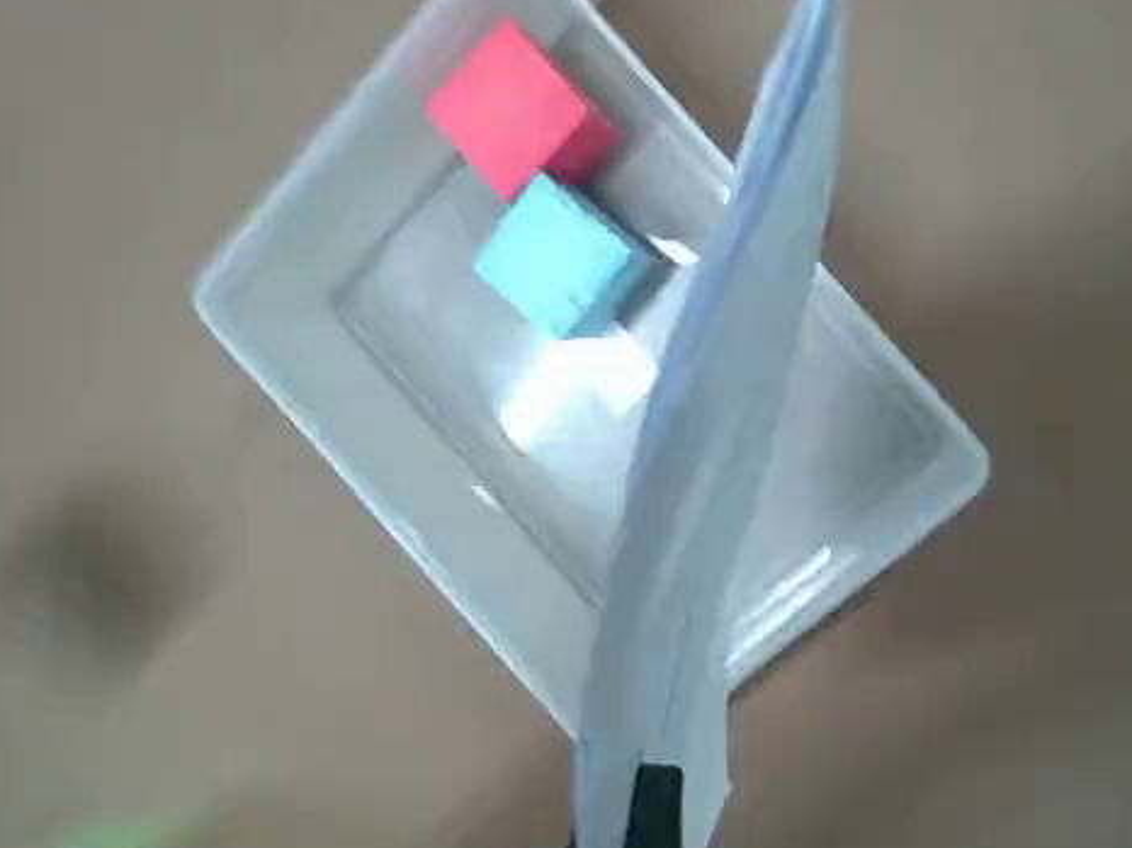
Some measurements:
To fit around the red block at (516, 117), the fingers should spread 0.079 m.
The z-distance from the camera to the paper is 0.128 m.
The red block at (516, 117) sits 0.453 m from the camera.
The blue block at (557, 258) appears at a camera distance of 0.461 m.
